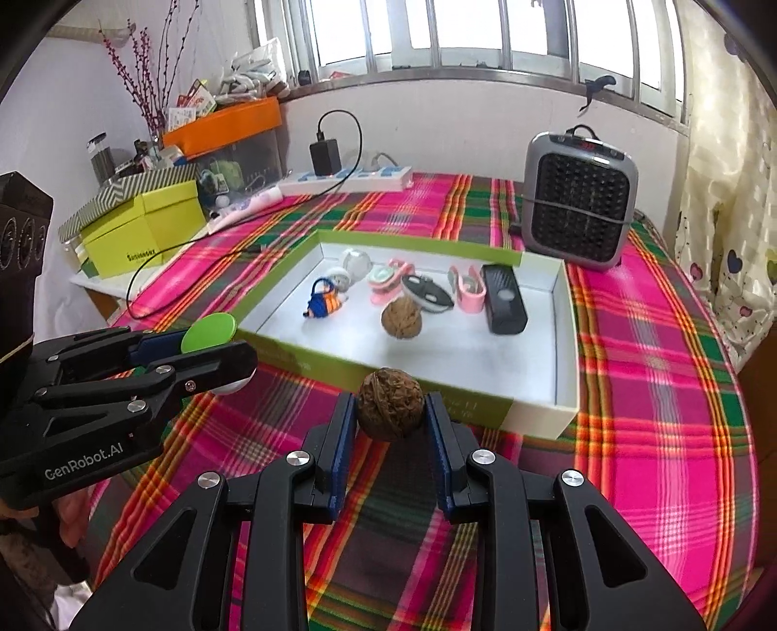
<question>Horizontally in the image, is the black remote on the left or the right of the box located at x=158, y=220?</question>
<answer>right</answer>
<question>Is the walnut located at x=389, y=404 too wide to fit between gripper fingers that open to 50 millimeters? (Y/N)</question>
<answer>N.</answer>
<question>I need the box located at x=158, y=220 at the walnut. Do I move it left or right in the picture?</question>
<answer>right</answer>
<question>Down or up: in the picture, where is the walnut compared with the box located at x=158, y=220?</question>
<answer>down</answer>
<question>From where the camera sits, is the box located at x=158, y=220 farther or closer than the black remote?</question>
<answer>farther</answer>
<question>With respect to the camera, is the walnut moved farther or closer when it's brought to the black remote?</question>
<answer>farther</answer>
